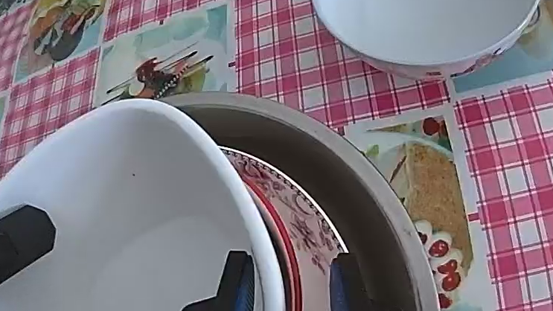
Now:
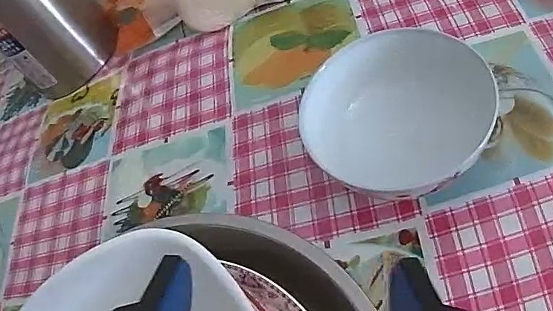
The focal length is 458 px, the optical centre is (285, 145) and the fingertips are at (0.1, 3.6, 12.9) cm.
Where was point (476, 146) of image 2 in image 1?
[517, 23]
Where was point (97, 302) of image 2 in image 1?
[72, 185]
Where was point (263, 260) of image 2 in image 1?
[268, 146]
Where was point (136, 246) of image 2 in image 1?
[116, 122]
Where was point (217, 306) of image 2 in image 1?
[206, 192]
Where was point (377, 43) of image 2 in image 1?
out of view
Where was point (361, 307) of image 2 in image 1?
[384, 202]
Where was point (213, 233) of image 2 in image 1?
[212, 115]
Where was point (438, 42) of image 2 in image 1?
out of view
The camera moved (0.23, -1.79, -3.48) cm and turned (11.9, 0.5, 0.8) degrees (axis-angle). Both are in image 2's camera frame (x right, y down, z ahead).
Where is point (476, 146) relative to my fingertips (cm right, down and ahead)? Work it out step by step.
Same point in image 1: (517, 23)
Lens distortion: too large to triangulate
Depth by eye ≈ 21.7 cm
Right of the camera ≈ 9.6 cm
Down from the camera ≈ 0.0 cm
From the fingertips = (right, down, depth) - fingertips = (9.6, 0.0, 21.7) - (0.1, 3.6, 12.9) = (9.5, -3.6, 8.8) cm
Would closing now pinch that exact spot? no
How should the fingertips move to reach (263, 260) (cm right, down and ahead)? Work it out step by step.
Same point in image 1: (268, 146)
Lens distortion: too large to triangulate
Depth by eye ≈ 22.8 cm
Right of the camera = (x - centre x) * depth / focal length = (263 - 285) * 22.8 / 458 = -1.1 cm
Down from the camera = (y - centre y) * depth / focal length = (260 - 145) * 22.8 / 458 = 5.7 cm
From the fingertips = (right, down, depth) - fingertips = (-1.1, 5.7, 22.8) - (0.1, 3.6, 12.9) = (-1.2, 2.1, 9.9) cm
Would closing now pinch that exact spot? no
